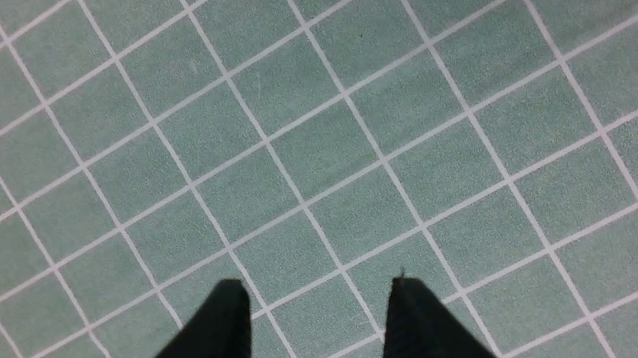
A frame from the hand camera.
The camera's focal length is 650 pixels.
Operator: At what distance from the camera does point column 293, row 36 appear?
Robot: Roughly 0.326 meters from the viewpoint.
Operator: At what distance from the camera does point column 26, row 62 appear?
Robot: Roughly 0.349 meters from the viewpoint.
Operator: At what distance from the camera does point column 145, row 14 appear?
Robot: Roughly 0.335 meters from the viewpoint.
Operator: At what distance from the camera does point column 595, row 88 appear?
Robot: Roughly 0.310 meters from the viewpoint.
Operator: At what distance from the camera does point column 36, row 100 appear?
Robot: Roughly 0.351 meters from the viewpoint.
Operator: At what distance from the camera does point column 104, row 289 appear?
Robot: Roughly 0.362 meters from the viewpoint.
